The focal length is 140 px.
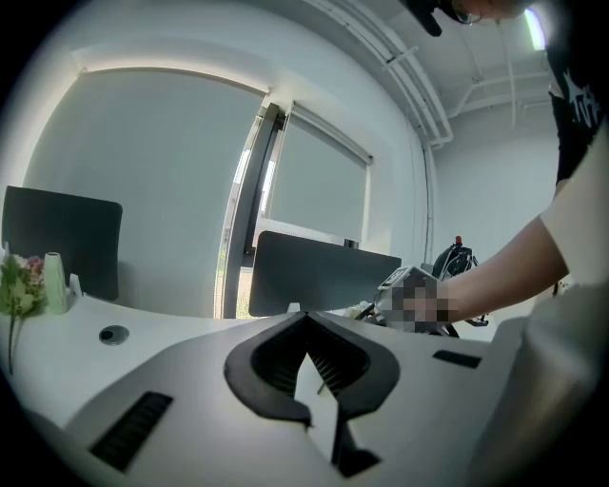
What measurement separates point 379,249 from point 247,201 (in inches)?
31.23

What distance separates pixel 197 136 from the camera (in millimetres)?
386

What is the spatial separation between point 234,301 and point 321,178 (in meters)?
0.754

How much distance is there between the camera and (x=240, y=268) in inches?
23.48

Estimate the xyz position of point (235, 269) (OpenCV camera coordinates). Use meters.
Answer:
(-0.295, 0.114, 0.582)

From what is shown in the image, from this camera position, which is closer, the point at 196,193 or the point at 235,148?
the point at 196,193

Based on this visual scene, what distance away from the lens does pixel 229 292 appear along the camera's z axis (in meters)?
0.570

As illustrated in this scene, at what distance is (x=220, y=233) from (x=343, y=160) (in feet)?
2.688

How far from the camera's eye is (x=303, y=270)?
408 mm

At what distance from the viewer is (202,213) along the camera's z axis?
42.6 centimetres

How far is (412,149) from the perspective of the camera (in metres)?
1.145

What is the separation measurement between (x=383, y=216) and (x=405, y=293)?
78.3 cm

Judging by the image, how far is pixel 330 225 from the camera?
786 millimetres

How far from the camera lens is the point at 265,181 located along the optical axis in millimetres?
648

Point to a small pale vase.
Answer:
(56, 282)

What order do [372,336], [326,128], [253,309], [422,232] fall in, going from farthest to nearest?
[422,232] > [326,128] > [253,309] > [372,336]

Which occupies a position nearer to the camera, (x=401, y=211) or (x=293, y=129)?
(x=293, y=129)

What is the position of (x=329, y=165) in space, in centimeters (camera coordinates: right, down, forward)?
(15.1, -45.6, 76.7)
